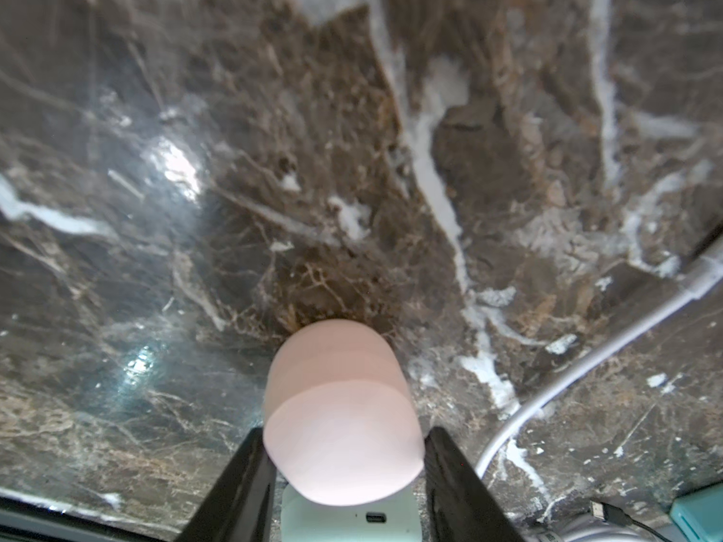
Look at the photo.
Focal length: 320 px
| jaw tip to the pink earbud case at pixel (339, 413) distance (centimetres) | 2.4 |
